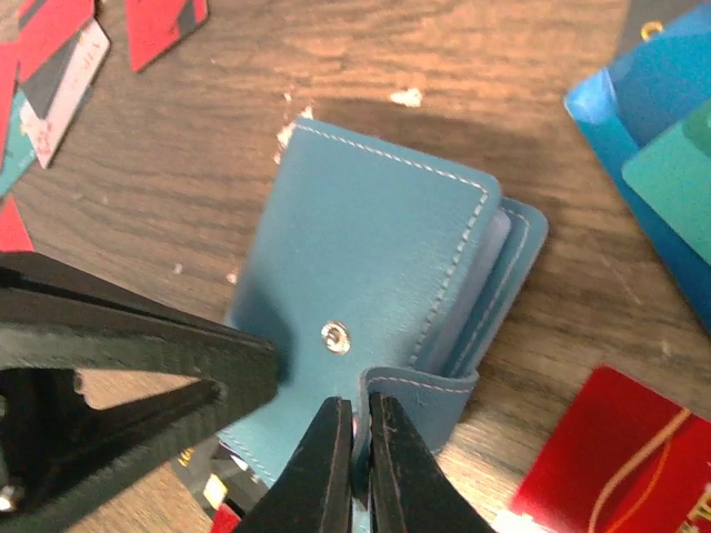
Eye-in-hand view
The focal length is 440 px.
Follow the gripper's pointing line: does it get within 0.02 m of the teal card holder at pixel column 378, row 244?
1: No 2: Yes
1
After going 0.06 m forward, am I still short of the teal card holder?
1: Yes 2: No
2
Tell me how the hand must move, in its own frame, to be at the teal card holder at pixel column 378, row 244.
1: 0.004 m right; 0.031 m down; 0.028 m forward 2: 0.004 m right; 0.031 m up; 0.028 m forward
2
